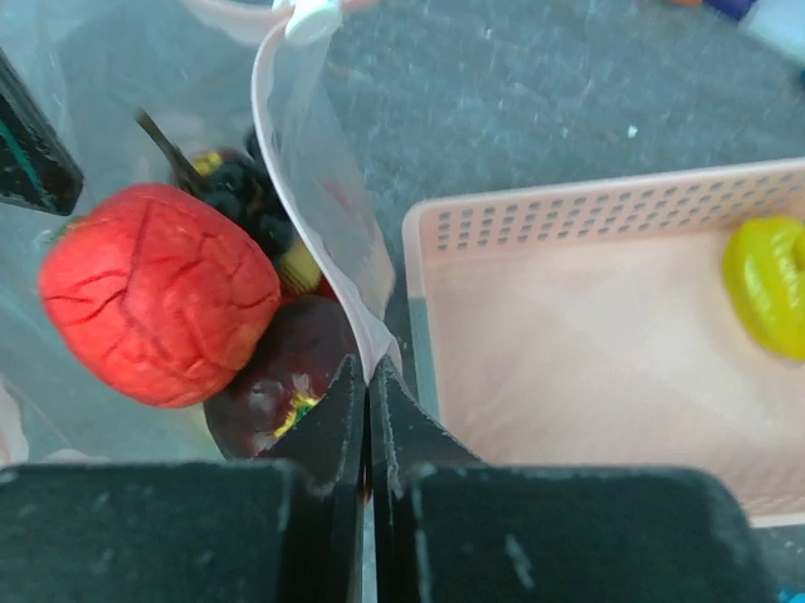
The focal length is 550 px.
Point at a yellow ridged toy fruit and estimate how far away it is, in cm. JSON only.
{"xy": [775, 269], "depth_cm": 35.2}
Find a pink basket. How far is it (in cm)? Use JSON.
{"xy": [594, 364], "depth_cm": 38.9}
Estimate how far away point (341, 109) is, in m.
0.480
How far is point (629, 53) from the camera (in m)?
0.475
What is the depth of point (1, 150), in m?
0.143
